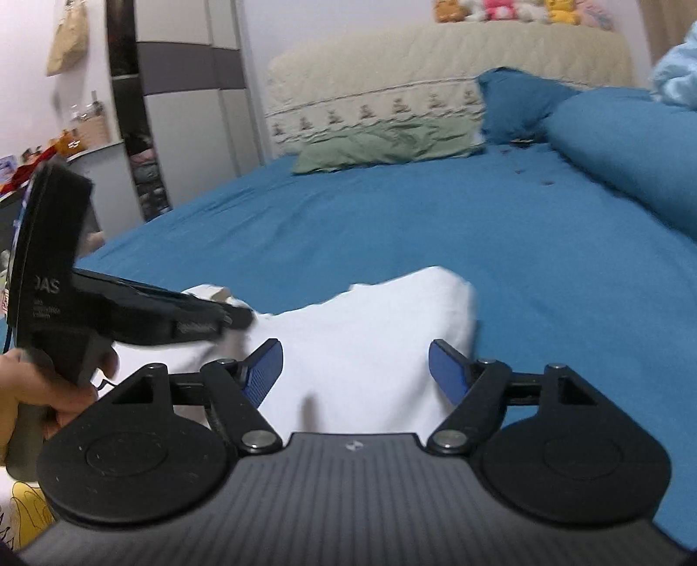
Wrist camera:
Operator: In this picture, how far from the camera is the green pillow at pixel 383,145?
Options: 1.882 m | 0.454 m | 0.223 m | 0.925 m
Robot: 0.925 m
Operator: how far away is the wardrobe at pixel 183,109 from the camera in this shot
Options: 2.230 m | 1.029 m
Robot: 1.029 m
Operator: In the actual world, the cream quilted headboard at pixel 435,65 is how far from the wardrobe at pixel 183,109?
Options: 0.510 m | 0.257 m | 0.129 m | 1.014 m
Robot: 1.014 m
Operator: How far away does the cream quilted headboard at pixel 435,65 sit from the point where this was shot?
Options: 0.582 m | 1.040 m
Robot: 1.040 m
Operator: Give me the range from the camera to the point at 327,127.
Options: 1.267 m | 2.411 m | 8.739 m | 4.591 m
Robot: 1.267 m
